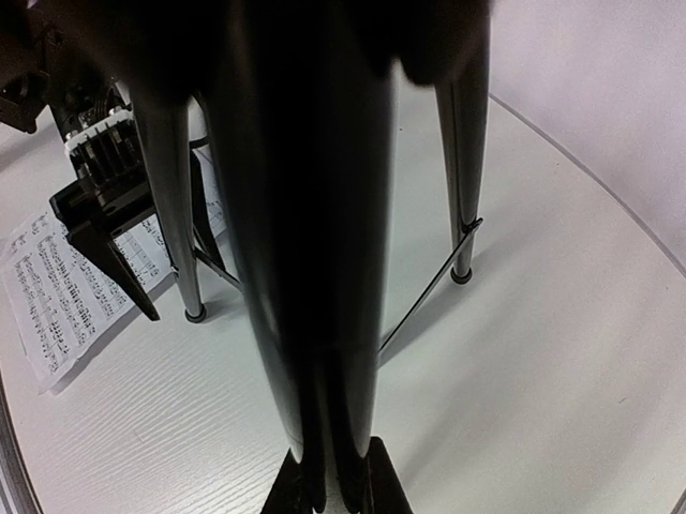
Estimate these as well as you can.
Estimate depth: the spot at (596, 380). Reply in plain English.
Estimated at 26.1 centimeters.
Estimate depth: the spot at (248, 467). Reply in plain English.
Estimated at 24.8 centimeters.
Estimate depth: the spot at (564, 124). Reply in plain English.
Estimated at 39.8 centimeters.
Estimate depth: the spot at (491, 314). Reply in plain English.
Estimated at 29.6 centimeters.
